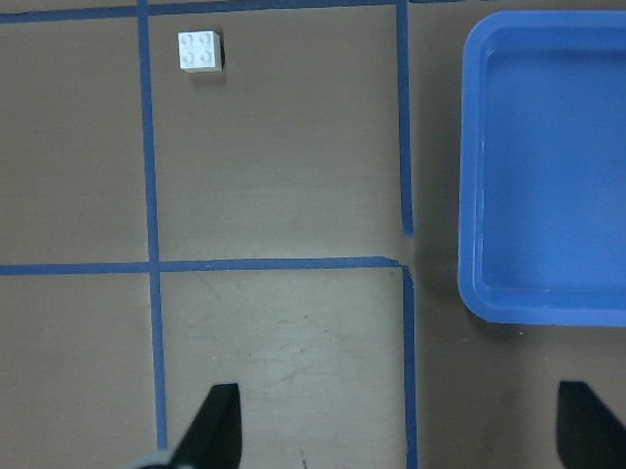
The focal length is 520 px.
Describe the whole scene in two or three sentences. The camera looks down on a grey-brown surface divided into sections by strips of blue tape. A small pale block with studs on top lies near the upper left, and a blue tray with rounded corners is partly in view at the right. Two dark gripper fingers reach in from the bottom edge.
Give the along-axis distance from the fingertip plane to the block seen at (199, 50). In millimeters, please. A rough figure will do. 324 mm or so.
Gripper-frame vertical error to the block seen at (199, 50), in millimeters? A rough figure will do. 161 mm up in the wrist view.
The gripper needs to line up with the block seen at (199, 50); what side-to-side move does that take, in millimeters? A rough figure will do. 158 mm to the left or so.
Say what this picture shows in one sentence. A small pale studded block and a blue tray sit on a grey-brown surface marked with lines of blue tape, with dark gripper fingers at the bottom edge.
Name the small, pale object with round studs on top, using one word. Block
The tray seen at (594, 167): how do the jaws need to move on all three axes to get there, in millimeters? A rough figure will do. Estimate: 196 mm to the right, 56 mm up and 311 mm forward.
